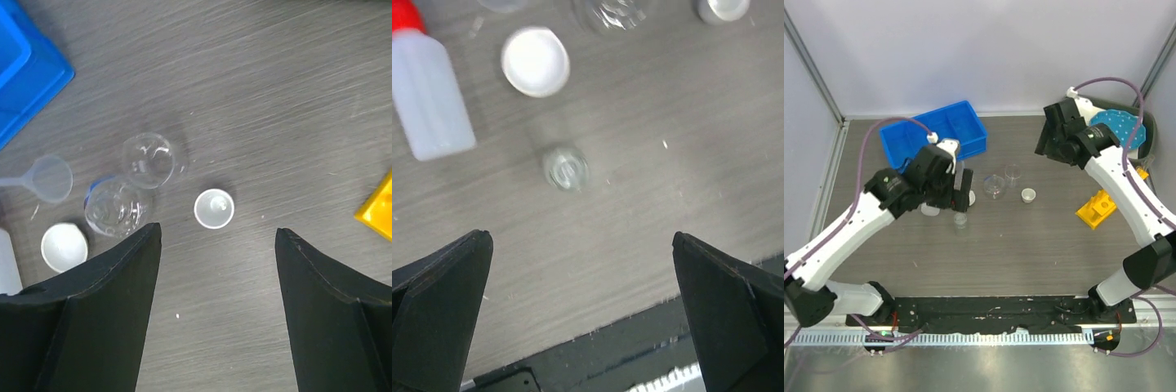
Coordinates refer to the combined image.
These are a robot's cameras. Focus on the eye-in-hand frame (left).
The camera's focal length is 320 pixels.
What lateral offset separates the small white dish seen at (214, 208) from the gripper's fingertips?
Maybe 0.8 cm to the left.
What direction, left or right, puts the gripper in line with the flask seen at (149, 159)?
Left, no doubt.
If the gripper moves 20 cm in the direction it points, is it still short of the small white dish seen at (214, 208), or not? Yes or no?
No
